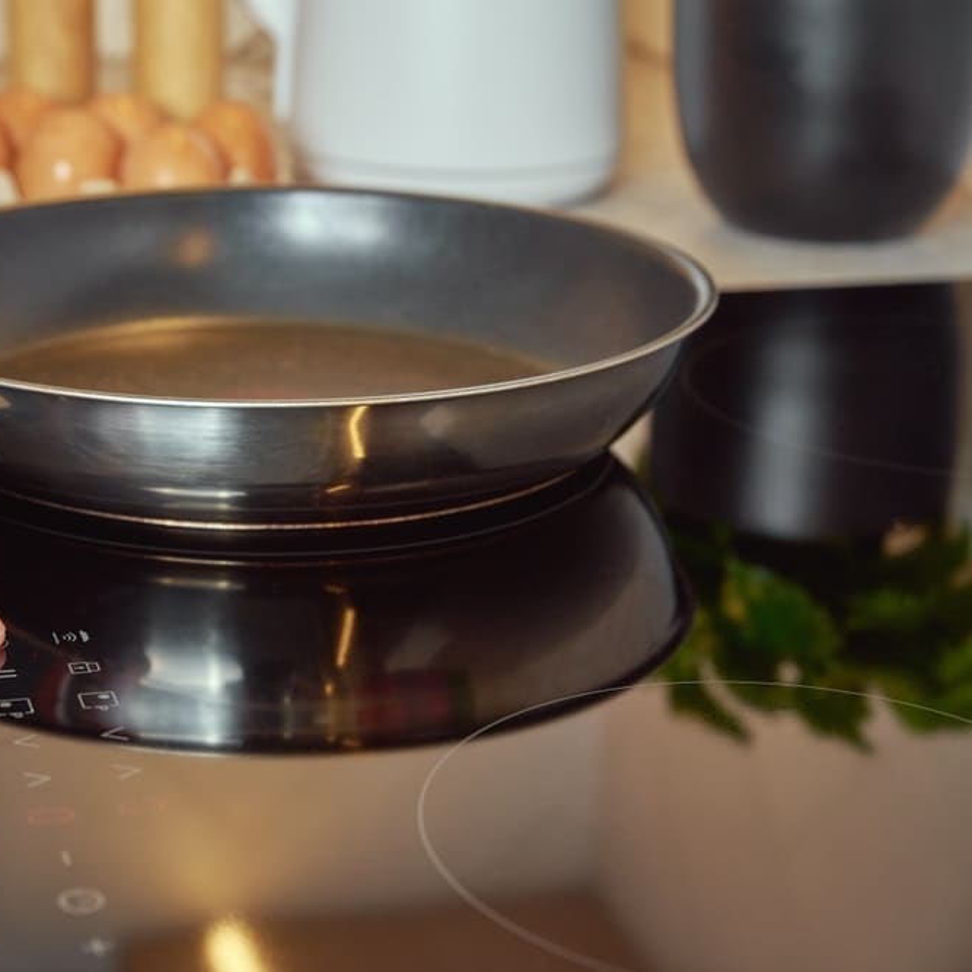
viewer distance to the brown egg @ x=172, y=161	1.3 m
